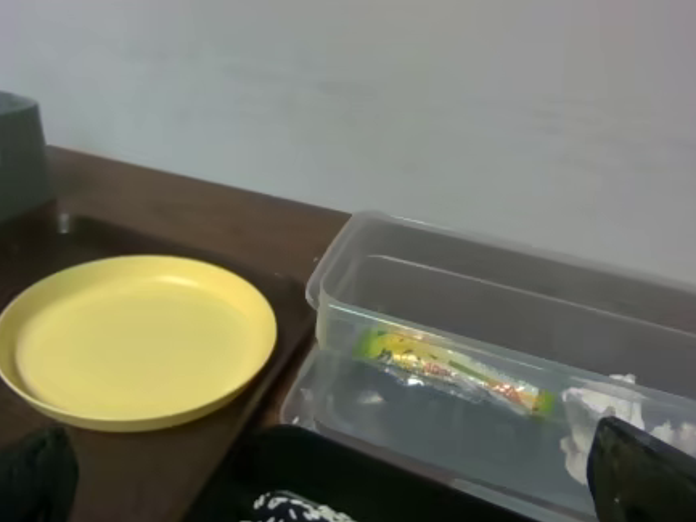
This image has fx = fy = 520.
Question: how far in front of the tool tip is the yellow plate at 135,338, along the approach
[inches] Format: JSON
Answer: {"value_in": 10}

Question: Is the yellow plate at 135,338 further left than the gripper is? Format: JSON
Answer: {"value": true}

